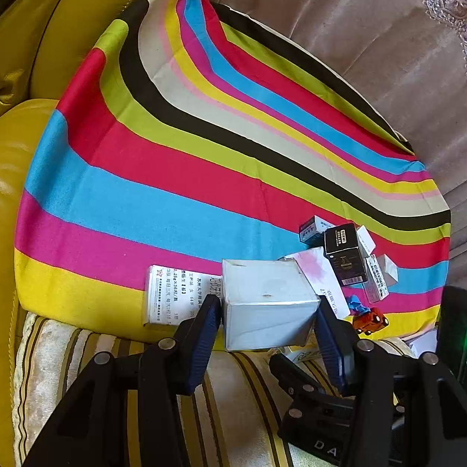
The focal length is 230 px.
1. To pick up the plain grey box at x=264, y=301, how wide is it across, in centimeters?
About 4.5 cm.
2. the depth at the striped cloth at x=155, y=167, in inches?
The striped cloth at x=155, y=167 sits about 8.9 in away.
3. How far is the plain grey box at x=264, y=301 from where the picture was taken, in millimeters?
It's about 103 mm away.
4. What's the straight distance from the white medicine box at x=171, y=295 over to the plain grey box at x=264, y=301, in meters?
It's about 0.075 m.
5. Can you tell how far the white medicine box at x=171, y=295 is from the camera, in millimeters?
The white medicine box at x=171, y=295 sits about 143 mm away.
